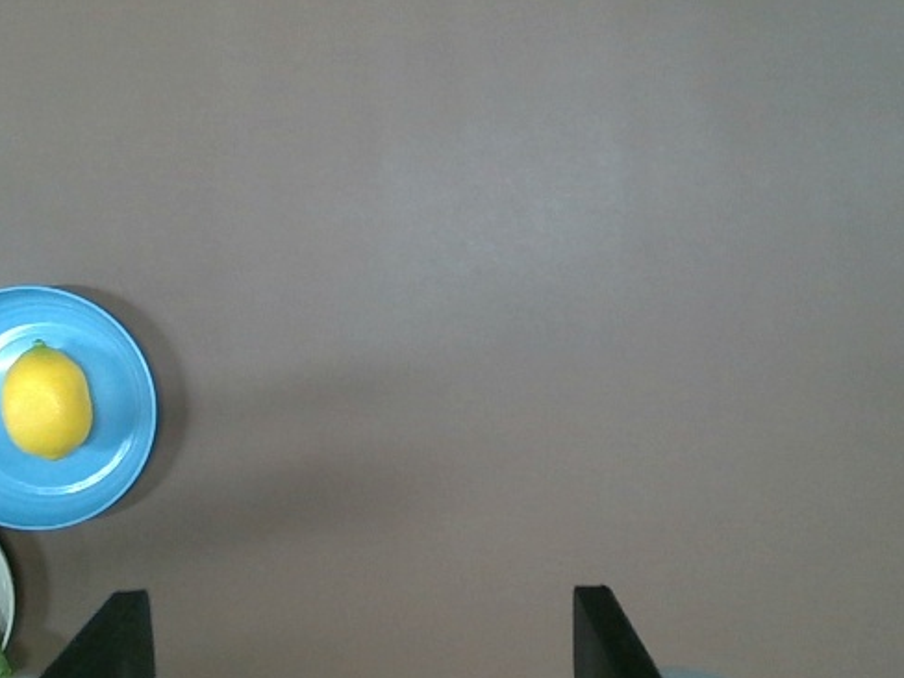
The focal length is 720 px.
[request] Is the lemon more than 3 cm in width? Answer yes or no.
[reply] yes
[request] How much distance separates the camera from the lemon in centimeters?
[reply] 53
